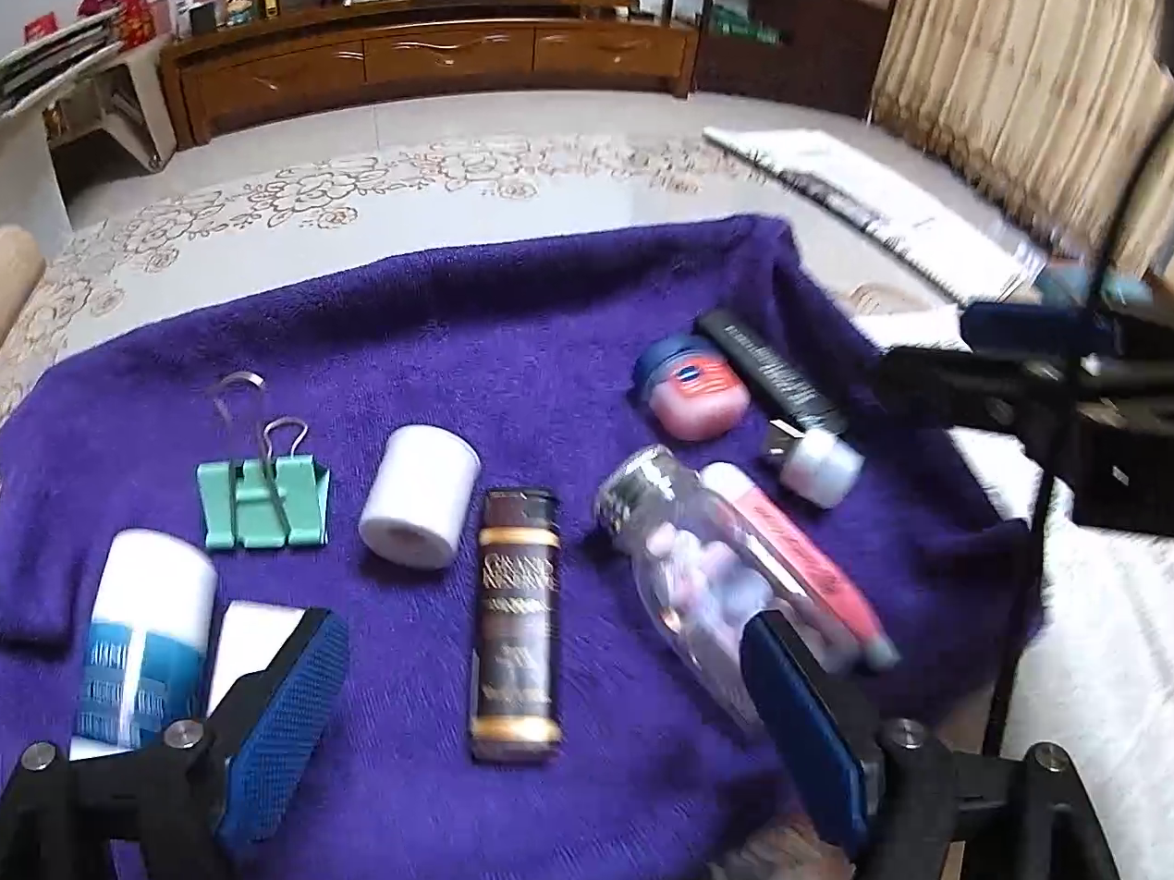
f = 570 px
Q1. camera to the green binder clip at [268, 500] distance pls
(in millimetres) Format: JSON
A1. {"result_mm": 161}

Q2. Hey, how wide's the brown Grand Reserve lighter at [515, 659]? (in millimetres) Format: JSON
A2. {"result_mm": 22}

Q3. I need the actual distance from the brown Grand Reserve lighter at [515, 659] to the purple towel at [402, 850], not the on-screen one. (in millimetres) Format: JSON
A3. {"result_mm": 60}

